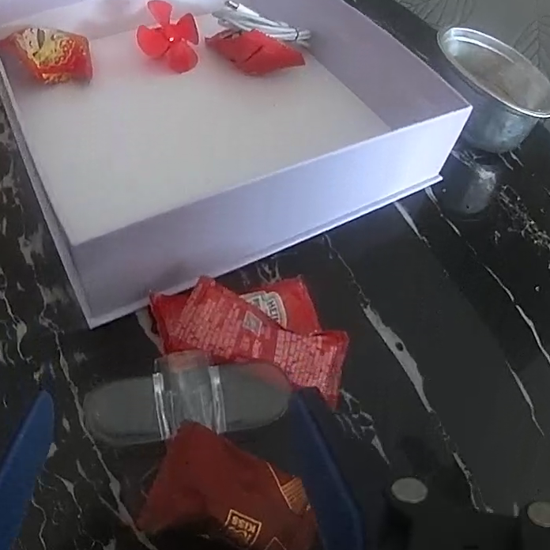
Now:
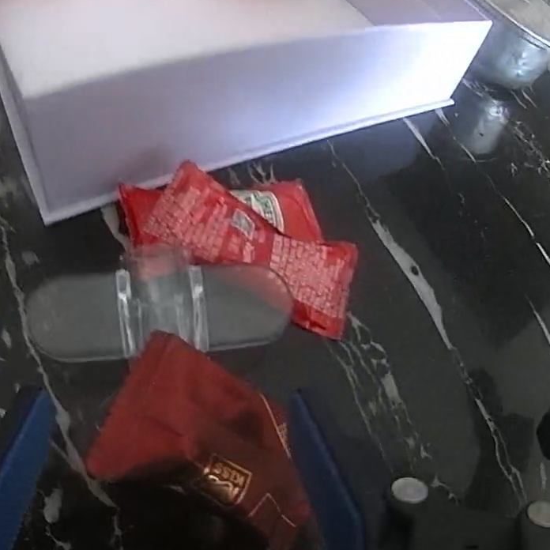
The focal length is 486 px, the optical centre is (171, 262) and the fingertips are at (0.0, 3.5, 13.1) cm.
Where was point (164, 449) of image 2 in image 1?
[194, 507]
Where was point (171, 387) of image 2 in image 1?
[198, 462]
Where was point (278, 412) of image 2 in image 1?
[280, 474]
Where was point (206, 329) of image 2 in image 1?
[224, 415]
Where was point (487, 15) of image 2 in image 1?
[469, 97]
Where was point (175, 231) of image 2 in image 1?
[197, 336]
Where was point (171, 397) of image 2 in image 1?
[198, 469]
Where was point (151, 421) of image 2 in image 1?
[184, 487]
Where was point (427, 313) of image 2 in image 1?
[410, 383]
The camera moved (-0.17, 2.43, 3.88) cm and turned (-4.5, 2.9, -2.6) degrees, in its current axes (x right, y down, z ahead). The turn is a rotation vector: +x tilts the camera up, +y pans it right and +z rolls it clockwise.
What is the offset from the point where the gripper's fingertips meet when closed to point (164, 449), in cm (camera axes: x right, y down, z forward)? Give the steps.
Same point in image 1: (194, 507)
Lens distortion: too large to triangulate
Estimated depth ≈ 11.4 cm
Right of the camera ≈ -0.2 cm
Down from the camera ≈ 4.6 cm
From the fingertips = (right, down, depth) - fingertips = (-0.2, 4.6, 11.4) - (0.0, 3.5, 13.1) = (-0.2, 1.1, -1.7) cm
Would the fingertips close on that exact spot? yes
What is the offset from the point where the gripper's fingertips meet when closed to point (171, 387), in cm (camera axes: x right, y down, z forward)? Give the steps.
Same point in image 1: (198, 462)
Lens distortion: too large to triangulate
Estimated depth ≈ 12.2 cm
Right of the camera = (x - centre x) * depth / focal length = (171 - 171) * 12.2 / 486 = 0.0 cm
Down from the camera = (y - centre y) * depth / focal length = (387 - 262) * 12.2 / 486 = 3.1 cm
From the fingertips = (right, down, depth) - fingertips = (0.0, 3.1, 12.2) - (0.0, 3.5, 13.1) = (0.0, -0.4, -0.9) cm
Would the fingertips close on that exact spot? yes
